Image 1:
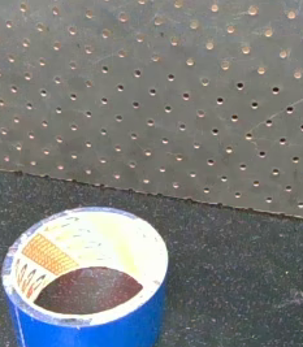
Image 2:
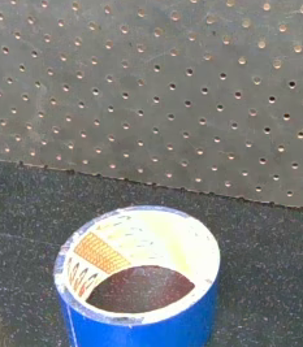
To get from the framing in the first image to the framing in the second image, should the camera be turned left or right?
Left.

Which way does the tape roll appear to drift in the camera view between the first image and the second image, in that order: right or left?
Right.

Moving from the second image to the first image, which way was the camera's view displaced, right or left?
Right.

